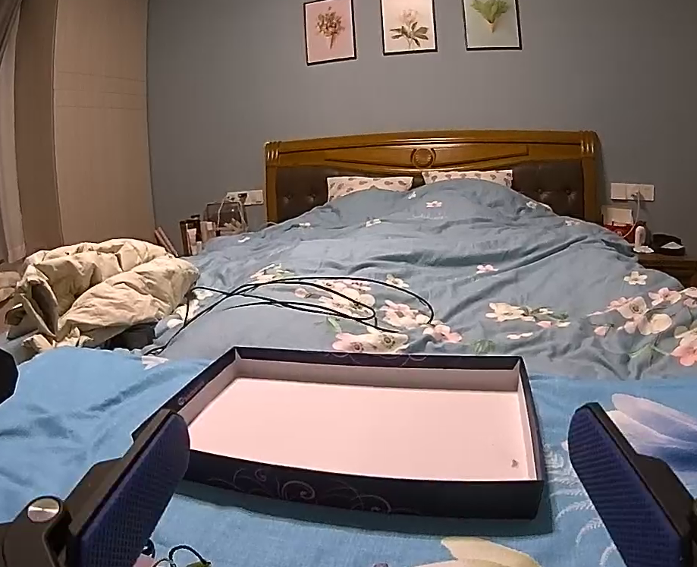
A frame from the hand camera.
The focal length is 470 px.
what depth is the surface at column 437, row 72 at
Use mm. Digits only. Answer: 2271
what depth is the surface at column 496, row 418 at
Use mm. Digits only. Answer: 372
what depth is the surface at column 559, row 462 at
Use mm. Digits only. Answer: 303
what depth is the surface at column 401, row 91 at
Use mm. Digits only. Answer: 2357
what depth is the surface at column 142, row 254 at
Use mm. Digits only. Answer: 1128
